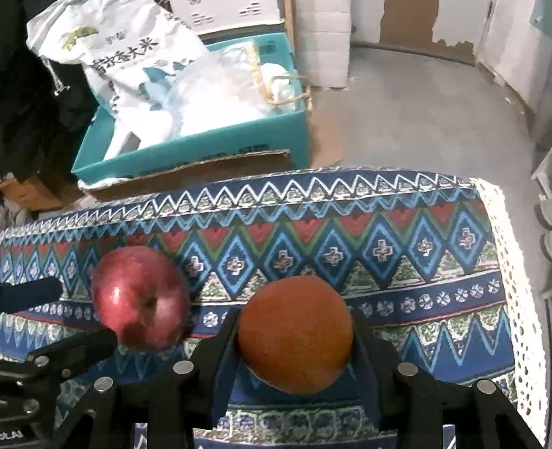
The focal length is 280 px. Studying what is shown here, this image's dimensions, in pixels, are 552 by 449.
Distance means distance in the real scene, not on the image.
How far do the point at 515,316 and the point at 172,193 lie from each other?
0.290 m

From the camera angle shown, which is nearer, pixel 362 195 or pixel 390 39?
pixel 362 195

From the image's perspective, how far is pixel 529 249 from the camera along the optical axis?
20.61 inches

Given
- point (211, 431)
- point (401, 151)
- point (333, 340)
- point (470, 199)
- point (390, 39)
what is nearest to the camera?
point (333, 340)

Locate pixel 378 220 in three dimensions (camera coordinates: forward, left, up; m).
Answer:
(0.192, -0.075, 0.004)

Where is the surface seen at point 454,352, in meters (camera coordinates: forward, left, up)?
(0.143, -0.120, -0.085)

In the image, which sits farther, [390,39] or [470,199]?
[390,39]

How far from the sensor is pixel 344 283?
188mm

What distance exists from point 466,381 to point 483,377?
13 mm

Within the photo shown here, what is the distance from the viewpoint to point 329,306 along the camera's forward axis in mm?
93

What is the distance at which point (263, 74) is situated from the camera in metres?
0.274

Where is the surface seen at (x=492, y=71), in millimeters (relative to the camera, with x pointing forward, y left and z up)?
(932, -1091, 840)

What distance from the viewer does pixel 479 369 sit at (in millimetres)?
128

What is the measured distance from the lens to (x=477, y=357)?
0.133 meters

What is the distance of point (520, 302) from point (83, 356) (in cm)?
27.1

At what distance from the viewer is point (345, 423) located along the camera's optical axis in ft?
0.465

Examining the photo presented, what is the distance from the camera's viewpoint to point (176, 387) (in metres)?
0.065

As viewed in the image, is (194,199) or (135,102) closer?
(194,199)

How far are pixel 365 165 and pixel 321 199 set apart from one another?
577 millimetres

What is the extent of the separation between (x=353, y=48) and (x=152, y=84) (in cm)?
116.4

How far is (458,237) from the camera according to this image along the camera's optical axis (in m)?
0.175

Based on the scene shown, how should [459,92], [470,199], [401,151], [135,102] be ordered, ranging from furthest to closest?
[459,92] > [401,151] > [135,102] > [470,199]

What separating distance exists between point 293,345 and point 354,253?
0.122 metres
